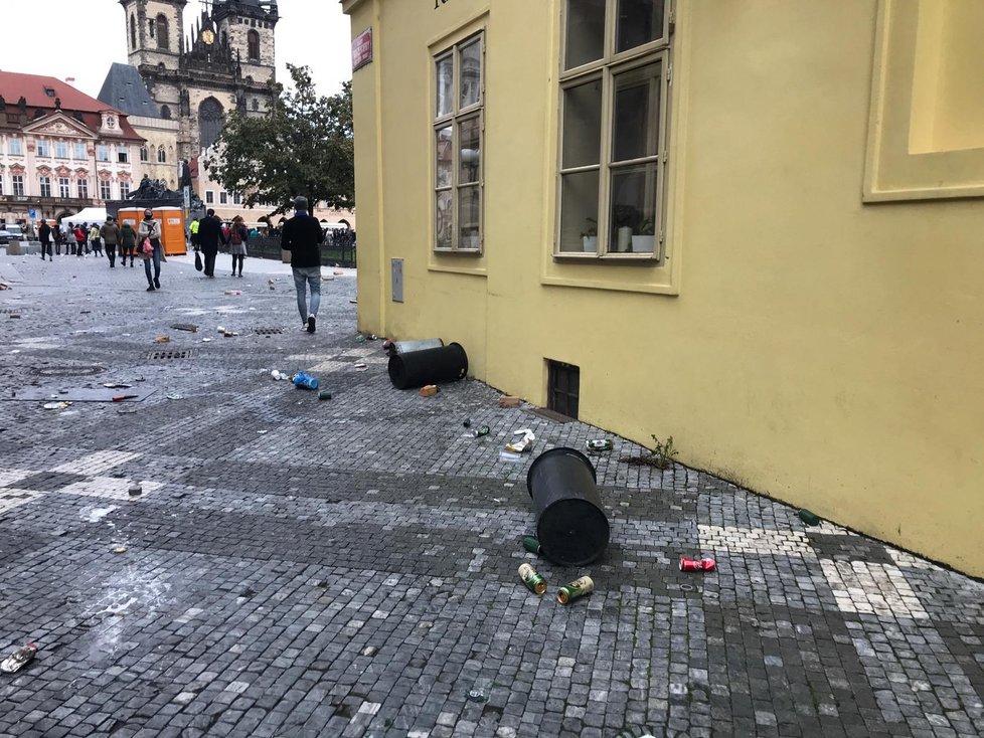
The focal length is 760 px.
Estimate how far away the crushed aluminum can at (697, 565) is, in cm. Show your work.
Opposite edges: (679, 564), (715, 565)
True size ≈ 17.0 cm
Size in pixels = sqrt((715 - 679)^2 + (565 - 564)^2) = 36 px
Distance from the camera = focal length * true size / size in pixels = 760 * 17.0 / 36 = 358.9 cm
